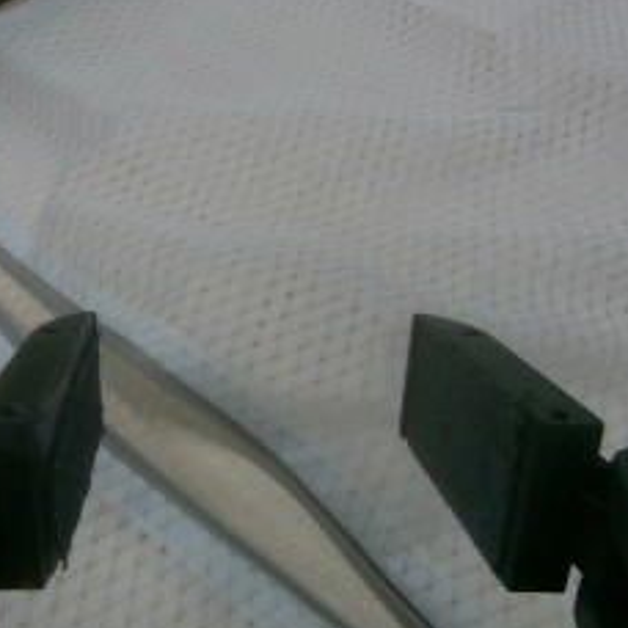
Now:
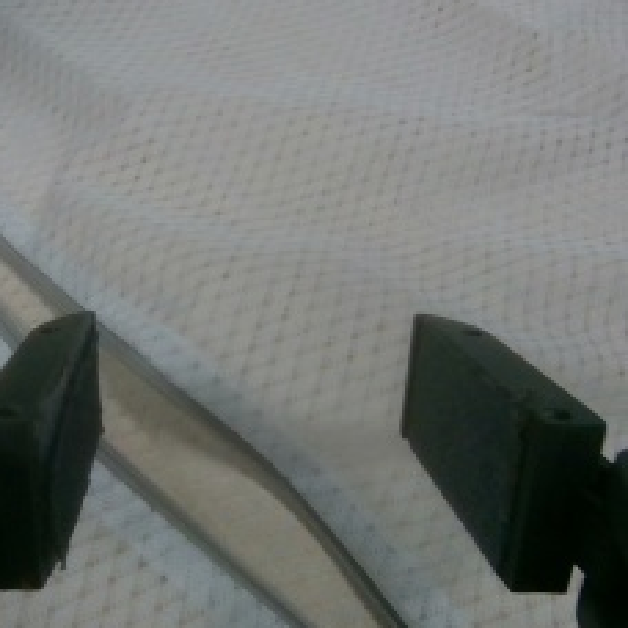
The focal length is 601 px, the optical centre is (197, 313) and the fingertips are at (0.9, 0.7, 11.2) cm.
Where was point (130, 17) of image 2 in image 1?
[115, 43]
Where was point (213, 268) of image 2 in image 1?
[199, 265]
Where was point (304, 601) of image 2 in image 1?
[295, 565]
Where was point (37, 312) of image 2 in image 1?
[38, 315]
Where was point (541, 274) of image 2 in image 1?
[505, 255]
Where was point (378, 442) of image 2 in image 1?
[356, 412]
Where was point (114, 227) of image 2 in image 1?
[106, 233]
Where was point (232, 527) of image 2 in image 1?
[226, 501]
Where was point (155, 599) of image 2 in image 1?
[157, 568]
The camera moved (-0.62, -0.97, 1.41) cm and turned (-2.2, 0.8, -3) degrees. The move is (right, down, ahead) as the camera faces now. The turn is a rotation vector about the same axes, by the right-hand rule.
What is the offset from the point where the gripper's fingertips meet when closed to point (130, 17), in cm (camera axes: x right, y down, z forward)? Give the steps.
Match in image 1: (115, 43)
Lens distortion: small
With the camera's turn undone = (115, 43) rotated by (2.2, -0.8, 3) degrees = (120, 10)
Parallax in x = 120 - 130 = -10 px
Pixels from centre = 120 - 197 = -77 px
Depth = (focal length * move right - pixels from centre * move ahead) / parallax = (601 * (-0.62) - (-77) * 1.41) / (-10) = (-372.62 - (-108.57)) / (-10) = -264.05 / (-10) = 26.4 cm
Right of the camera = (x - centre x) * depth / focal length = (130 - 197) * 26.4 / 601 = -2.9 cm
Down from the camera = (y - centre y) * depth / focal length = (17 - 313) * 26.4 / 601 = -13.0 cm
From the fingertips = (right, down, depth) - fingertips = (-2.9, -13.0, 26.4) - (0.9, 0.7, 11.2) = (-3.8, -13.7, 15.2) cm
Would closing now pinch that exact spot? no
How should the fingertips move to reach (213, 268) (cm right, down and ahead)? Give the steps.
Match in image 1: (199, 265)
Lens distortion: small
With the camera's turn undone = (199, 265) rotated by (2.2, -0.8, 3) degrees = (194, 242)
Parallax in y = 242 - 268 = -26 px
Pixels from centre = 242 - 313 = -71 px
Depth = (focal length * move down - pixels from centre * move ahead) / parallax = (601 * (-0.97) - (-71) * 1.41) / (-26) = (-582.97 - (-100.11)) / (-26) = -482.86 / (-26) = 18.6 cm
Right of the camera = (x - centre x) * depth / focal length = (213 - 197) * 18.6 / 601 = 0.5 cm
Down from the camera = (y - centre y) * depth / focal length = (268 - 313) * 18.6 / 601 = -1.4 cm
From the fingertips = (right, down, depth) - fingertips = (0.5, -1.4, 18.6) - (0.9, 0.7, 11.2) = (-0.4, -2.1, 7.4) cm
Would closing now pinch that exact spot? no
